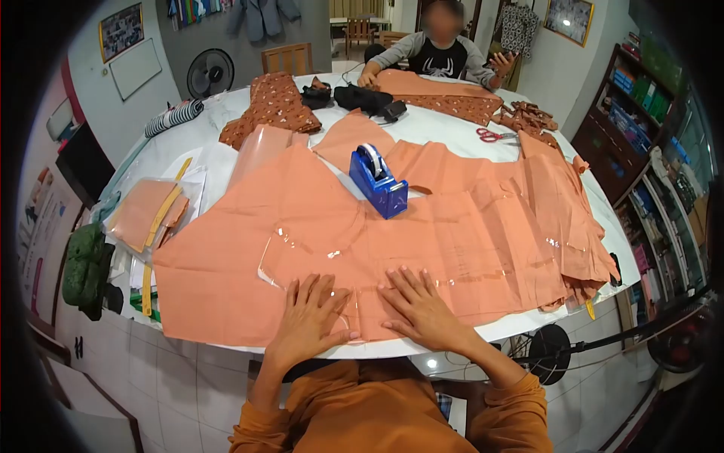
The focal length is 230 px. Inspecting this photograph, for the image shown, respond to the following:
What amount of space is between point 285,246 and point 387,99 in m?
0.62

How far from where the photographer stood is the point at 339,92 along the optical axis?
0.73 meters

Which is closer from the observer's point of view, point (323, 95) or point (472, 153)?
point (472, 153)

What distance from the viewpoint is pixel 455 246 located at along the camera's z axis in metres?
0.45

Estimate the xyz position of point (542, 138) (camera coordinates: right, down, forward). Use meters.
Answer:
(0.701, -0.394, 0.692)

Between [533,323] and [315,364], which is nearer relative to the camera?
[533,323]

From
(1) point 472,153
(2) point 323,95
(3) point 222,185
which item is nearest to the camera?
(3) point 222,185

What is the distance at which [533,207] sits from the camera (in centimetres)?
46.3

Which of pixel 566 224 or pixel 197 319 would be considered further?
pixel 566 224

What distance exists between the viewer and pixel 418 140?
0.64m

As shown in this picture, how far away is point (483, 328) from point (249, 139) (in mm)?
758

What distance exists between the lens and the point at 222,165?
0.54 m

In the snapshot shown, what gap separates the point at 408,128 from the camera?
0.67 m

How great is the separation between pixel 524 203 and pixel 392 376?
524mm

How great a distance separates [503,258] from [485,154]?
366 mm

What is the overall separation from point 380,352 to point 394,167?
42.7 centimetres

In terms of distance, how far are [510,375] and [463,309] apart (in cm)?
15.7

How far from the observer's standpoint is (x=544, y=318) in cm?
36.9

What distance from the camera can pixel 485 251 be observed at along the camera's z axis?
0.44 m

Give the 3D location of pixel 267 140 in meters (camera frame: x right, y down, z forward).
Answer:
(-0.294, -0.269, 0.576)

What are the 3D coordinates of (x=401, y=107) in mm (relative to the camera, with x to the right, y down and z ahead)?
(101, -423, 686)

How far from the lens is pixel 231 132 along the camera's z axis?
2.238ft

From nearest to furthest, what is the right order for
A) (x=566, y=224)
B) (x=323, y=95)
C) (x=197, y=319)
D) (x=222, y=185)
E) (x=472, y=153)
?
(x=197, y=319) < (x=566, y=224) < (x=222, y=185) < (x=472, y=153) < (x=323, y=95)
